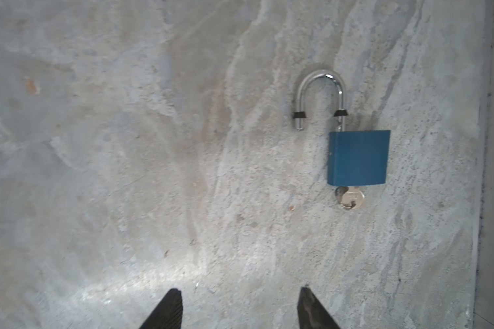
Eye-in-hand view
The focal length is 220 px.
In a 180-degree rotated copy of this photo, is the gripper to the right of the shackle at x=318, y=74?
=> yes
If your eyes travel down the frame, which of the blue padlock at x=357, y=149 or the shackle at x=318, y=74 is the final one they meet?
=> the blue padlock
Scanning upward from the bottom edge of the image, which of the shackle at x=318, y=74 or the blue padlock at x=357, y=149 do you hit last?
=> the shackle
